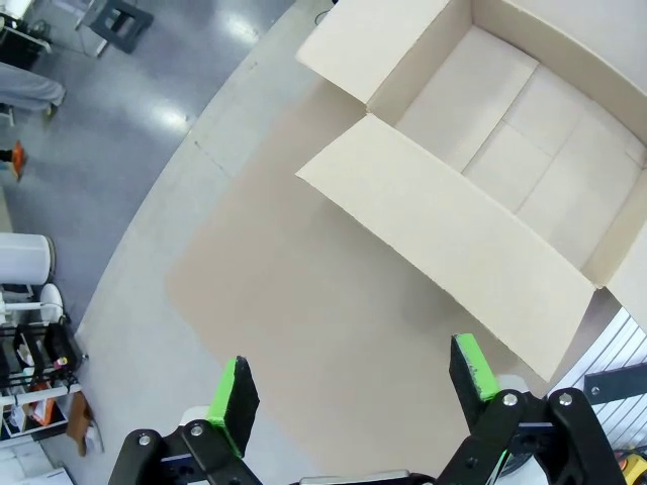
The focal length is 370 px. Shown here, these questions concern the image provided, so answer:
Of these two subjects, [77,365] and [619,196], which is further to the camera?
[77,365]

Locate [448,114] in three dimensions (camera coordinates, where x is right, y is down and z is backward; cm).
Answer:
(18.6, -19.2, -48.7)

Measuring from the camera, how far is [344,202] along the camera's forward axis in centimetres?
37.4

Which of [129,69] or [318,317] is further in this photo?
[129,69]

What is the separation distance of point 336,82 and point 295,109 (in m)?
0.164

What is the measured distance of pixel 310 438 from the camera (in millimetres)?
537

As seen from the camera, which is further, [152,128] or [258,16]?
[152,128]

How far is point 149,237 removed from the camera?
1.886m

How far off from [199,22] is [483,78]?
6.880 feet

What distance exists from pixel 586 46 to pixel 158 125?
2.121 meters

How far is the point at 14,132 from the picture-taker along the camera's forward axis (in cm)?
297.6

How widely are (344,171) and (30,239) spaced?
281.1 cm

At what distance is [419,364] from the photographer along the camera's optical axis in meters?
0.485

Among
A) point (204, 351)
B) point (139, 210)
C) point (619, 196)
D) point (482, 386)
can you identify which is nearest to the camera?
point (482, 386)

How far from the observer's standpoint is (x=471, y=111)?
1.556ft

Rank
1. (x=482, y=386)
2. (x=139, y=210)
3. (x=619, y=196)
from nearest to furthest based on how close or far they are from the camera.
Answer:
(x=482, y=386)
(x=619, y=196)
(x=139, y=210)

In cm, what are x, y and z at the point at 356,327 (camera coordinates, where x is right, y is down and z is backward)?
(5.2, 11.8, -52.2)

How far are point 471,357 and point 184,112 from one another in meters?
2.082

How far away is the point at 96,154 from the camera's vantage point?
7.117 ft

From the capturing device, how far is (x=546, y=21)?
13.65 inches

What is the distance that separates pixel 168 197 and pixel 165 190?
0.171 ft

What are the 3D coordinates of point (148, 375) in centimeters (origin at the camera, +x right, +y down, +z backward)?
(-98.2, 73.3, -183.4)

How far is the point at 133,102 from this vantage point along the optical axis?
2.062 meters
